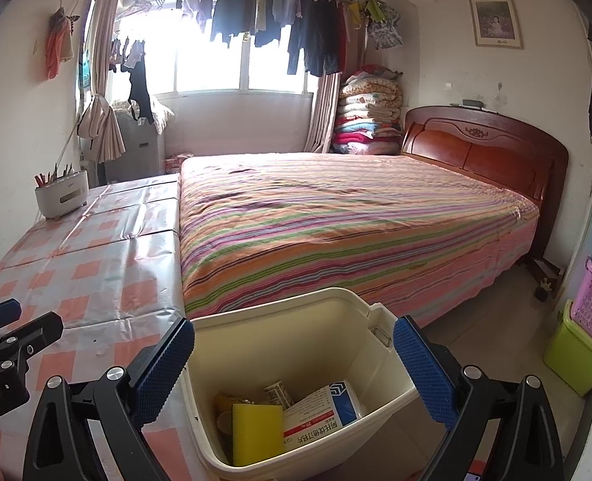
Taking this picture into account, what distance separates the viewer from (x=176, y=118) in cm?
225.8

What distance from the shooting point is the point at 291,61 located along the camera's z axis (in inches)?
86.20

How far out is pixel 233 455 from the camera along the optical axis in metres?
0.199

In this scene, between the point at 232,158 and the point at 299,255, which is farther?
the point at 232,158

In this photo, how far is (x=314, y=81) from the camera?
8.850 ft

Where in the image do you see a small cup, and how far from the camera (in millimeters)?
(278,394), 304 millimeters

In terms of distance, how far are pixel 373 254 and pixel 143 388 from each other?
48.2 centimetres

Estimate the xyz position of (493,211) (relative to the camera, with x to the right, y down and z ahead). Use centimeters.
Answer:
(85.2, -13.6, 83.9)

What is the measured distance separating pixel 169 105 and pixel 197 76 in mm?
452

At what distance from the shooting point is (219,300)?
358mm

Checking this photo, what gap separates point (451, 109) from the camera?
175.1 centimetres

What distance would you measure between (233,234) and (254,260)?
8.4 centimetres

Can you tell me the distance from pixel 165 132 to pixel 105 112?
106.5 cm

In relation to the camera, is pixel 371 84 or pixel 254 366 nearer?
pixel 254 366

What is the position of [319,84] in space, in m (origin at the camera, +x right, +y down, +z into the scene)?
(0.288, -1.864, 2.585)

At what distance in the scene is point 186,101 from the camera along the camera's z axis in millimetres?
2228

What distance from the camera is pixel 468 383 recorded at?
0.055 metres

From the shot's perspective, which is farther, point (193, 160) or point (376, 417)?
point (193, 160)
